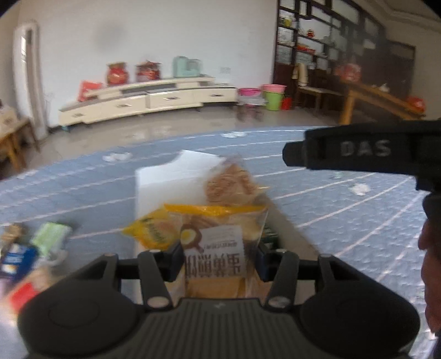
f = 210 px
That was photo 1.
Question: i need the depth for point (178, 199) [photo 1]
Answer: I'd estimate 0.28 meters.

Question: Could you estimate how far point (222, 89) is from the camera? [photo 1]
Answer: It's 2.26 meters away.

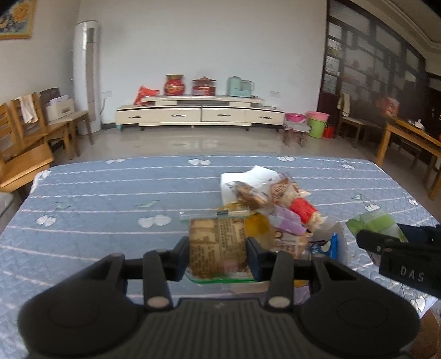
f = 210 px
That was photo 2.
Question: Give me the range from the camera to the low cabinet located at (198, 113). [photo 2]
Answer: Approximately 2.38 meters.

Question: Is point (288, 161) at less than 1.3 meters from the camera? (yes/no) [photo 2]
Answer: yes

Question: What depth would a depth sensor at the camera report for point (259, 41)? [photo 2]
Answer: It's roughly 2.00 meters from the lens.

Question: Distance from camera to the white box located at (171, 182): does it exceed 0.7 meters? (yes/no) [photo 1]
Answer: no

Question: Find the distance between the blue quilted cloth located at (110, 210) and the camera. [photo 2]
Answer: 0.37 meters from the camera.

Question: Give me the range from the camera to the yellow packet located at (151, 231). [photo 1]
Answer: Maybe 0.20 meters.

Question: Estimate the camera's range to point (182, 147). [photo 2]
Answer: Point (182, 147) sits about 2.01 meters away.

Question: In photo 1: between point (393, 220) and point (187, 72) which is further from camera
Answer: Point (187, 72) is the more distant one.

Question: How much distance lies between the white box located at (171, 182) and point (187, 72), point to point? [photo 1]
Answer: Around 2.31 meters.

